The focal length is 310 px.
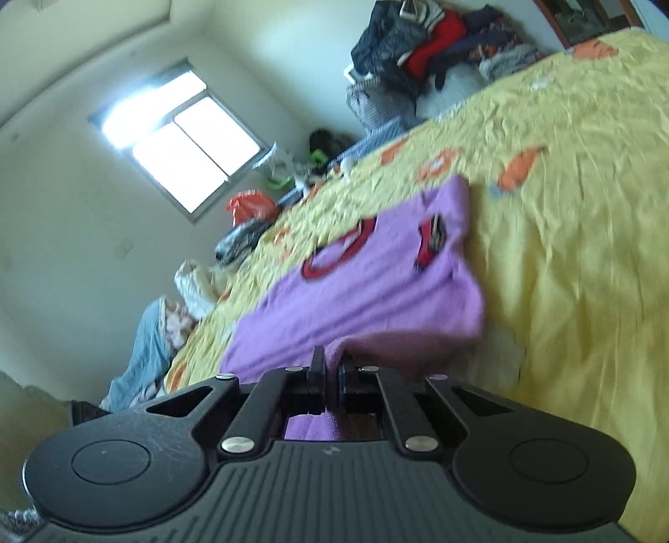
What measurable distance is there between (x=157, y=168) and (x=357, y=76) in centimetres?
198.4

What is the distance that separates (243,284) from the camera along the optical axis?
88.4 cm

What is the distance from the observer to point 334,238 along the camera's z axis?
0.59 m

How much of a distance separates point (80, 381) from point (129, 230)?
1306 millimetres

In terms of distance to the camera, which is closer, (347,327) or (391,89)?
(347,327)

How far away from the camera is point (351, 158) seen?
1.00 metres

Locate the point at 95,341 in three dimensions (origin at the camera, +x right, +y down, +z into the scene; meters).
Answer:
(-1.838, 0.474, 1.900)

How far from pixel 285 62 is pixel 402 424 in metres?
3.51

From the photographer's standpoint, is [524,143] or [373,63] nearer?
[524,143]

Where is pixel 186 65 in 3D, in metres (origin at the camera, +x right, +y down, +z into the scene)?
(-1.563, -2.323, 2.513)

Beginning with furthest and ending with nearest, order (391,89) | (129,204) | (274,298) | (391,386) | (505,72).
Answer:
(129,204), (391,89), (505,72), (274,298), (391,386)

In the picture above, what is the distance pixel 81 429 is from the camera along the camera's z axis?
1.82 inches

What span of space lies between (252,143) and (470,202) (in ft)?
9.95

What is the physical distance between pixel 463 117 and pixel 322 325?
1.753 ft

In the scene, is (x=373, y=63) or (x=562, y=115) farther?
(x=373, y=63)

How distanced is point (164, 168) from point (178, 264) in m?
0.91

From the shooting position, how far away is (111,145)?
6.871 feet

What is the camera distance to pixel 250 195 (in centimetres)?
195.7

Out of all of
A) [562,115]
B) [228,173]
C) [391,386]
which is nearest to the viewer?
[391,386]

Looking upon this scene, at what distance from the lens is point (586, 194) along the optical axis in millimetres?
188

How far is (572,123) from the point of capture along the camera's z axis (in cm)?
25.3

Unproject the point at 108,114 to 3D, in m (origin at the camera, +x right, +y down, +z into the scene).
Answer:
(-2.084, -1.556, 2.053)

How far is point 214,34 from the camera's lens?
8.572 feet
